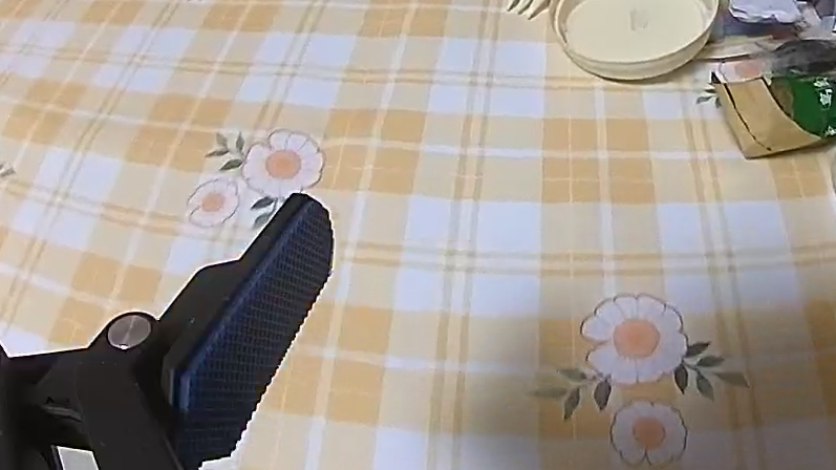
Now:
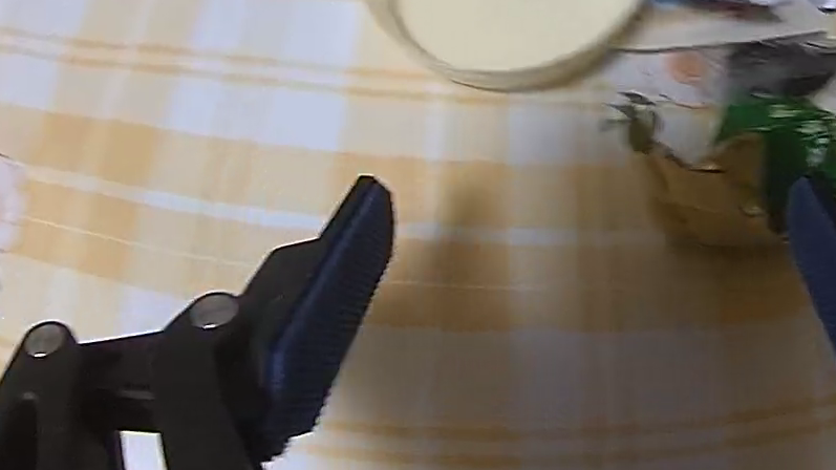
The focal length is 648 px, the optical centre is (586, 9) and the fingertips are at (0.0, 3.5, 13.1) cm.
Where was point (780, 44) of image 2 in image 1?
[803, 42]
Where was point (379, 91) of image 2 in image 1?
[563, 87]
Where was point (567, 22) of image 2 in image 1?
[672, 45]
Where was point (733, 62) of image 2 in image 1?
[775, 55]
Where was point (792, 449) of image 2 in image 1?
[833, 269]
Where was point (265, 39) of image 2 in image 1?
[486, 63]
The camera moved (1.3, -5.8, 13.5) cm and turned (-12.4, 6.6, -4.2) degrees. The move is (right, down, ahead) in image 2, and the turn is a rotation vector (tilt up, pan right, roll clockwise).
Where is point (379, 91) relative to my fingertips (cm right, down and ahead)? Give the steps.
Same point in image 1: (563, 87)
Lens distortion: small
With the camera's turn undone = (563, 87) rotated by (12.4, -6.6, 4.2) degrees = (487, -58)
Parallax in y = -58 - 91 = -149 px
Pixels from centre = -58 - 9 = -67 px
Depth = (focal length * move down - pixels from centre * move ahead) / parallax = (648 * (-5.8) - (-67) * 13.5) / (-149) = (-3758.4 - (-904.5)) / (-149) = -2853.9 / (-149) = 19.2 cm
Right of the camera: about -6.4 cm
Down from the camera: about 2.5 cm
Offset = (right, down, depth) - fingertips = (-6.4, 2.5, 19.2) - (0.0, 3.5, 13.1) = (-6.4, -1.0, 6.1) cm
Between the fingers? no
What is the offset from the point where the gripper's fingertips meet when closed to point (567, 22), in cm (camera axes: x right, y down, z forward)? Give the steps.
Same point in image 1: (672, 45)
Lens distortion: small
With the camera's turn undone = (672, 45) rotated by (12.4, -6.6, 4.2) degrees = (599, -92)
Parallax in y = -92 - 22 = -114 px
Pixels from centre = -92 - 9 = -101 px
Depth = (focal length * move down - pixels from centre * move ahead) / parallax = (648 * (-5.8) - (-101) * 13.5) / (-114) = (-3758.4 - (-1363.5)) / (-114) = -2394.9 / (-114) = 21.0 cm
Right of the camera = (x - centre x) * depth / focal length = (567 - 586) * 21.0 / 648 = -0.6 cm
Down from the camera = (y - centre y) * depth / focal length = (22 - 9) * 21.0 / 648 = 0.4 cm
Offset = (right, down, depth) - fingertips = (-0.6, 0.4, 21.0) - (0.0, 3.5, 13.1) = (-0.6, -3.1, 7.9) cm
Between the fingers? no
